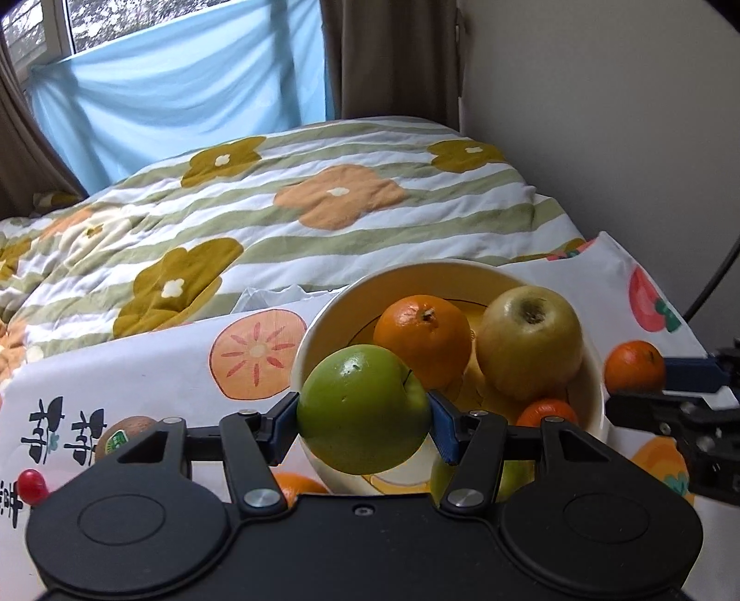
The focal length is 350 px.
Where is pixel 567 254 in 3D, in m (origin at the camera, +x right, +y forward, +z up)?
(0.214, 0.312, 0.070)

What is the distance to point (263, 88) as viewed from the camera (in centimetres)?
112.4

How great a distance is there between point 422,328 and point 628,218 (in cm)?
77.7

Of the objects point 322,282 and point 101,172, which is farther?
point 101,172

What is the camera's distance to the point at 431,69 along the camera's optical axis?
1061mm

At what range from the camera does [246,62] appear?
3.337 ft

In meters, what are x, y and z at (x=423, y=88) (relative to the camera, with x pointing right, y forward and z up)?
(0.239, 1.132, 0.932)

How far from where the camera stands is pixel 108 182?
44.99 inches

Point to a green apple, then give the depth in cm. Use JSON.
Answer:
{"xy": [363, 409], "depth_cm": 11.4}

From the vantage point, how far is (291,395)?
13.1cm

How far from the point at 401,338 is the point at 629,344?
12.5 centimetres

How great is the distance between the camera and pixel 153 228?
29.30 inches

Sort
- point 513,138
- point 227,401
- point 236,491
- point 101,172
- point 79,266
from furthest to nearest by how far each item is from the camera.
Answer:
point 101,172
point 513,138
point 79,266
point 227,401
point 236,491

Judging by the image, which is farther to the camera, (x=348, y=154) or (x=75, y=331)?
(x=348, y=154)

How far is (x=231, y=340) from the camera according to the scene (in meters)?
0.261

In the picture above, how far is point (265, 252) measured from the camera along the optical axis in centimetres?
60.6

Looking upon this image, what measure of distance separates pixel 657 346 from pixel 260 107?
1.489 meters

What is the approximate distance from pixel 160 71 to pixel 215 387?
142.3 centimetres
